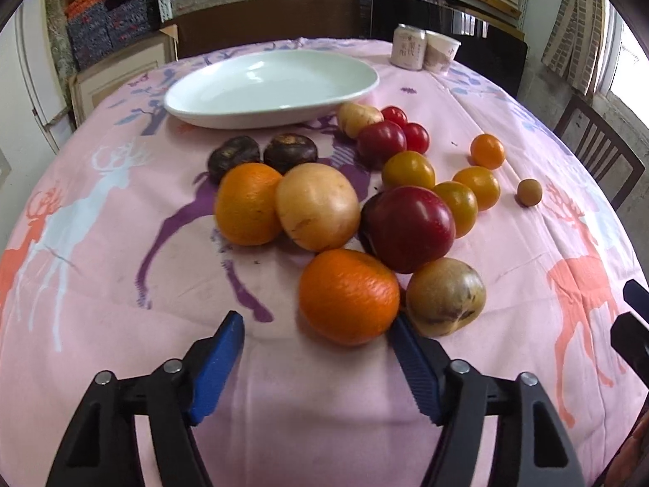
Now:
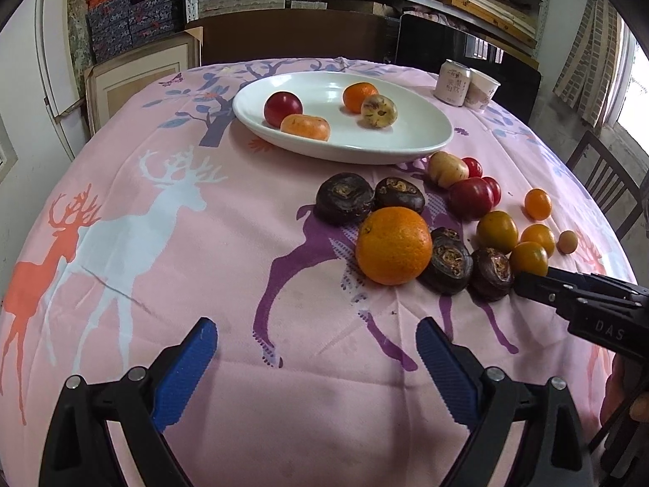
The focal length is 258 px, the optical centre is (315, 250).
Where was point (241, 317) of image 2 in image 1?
[131, 268]
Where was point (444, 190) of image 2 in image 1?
[353, 141]
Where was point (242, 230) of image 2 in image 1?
[149, 199]
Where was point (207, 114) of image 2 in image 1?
[155, 107]
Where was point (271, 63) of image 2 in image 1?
[228, 52]
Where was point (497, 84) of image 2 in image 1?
[458, 44]
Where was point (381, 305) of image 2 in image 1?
[245, 255]
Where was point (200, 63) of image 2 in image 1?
[176, 58]
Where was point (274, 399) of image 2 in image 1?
[140, 336]
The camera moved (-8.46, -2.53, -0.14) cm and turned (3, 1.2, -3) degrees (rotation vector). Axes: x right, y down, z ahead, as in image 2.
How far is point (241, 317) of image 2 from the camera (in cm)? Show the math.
In image 1: (131, 268)
Lens distortion: too large to triangulate
Estimated depth ≈ 13.8 cm
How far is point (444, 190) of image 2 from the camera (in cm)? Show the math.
In image 1: (353, 141)
Lens distortion: too large to triangulate
Estimated depth ≈ 22.0 cm
